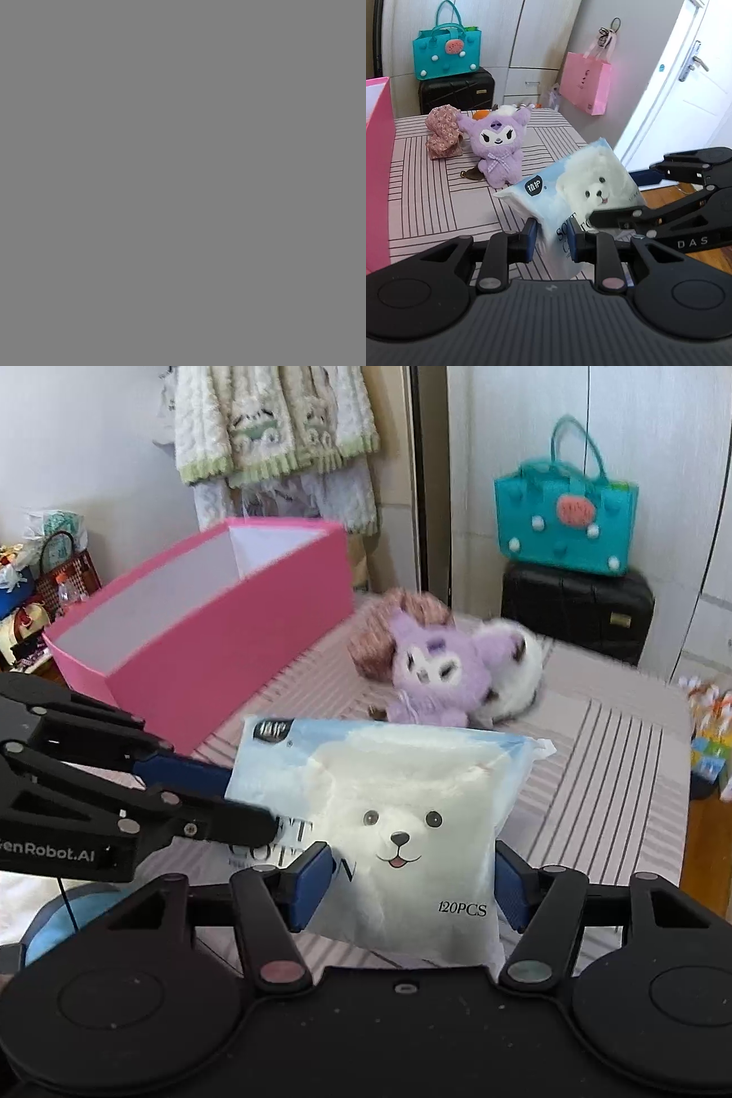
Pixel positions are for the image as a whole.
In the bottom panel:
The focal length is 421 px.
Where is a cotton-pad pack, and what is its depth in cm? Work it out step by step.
Location: (411, 828)
Endpoints: (365, 948), (398, 724)
Apparent size = sqrt((398 - 365)**2 + (948 - 724)**2) = 226 px
Actual size ~ 8.5 cm
Depth = focal length * actual size / apparent size = 421 * 8.5 / 226 = 15.8 cm
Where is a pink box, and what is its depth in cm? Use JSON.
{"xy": [214, 636], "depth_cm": 30.2}
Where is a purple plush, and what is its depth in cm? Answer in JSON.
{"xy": [439, 670], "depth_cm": 27.7}
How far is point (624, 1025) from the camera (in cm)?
4.0
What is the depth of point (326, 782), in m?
0.168
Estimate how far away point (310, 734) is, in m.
0.176
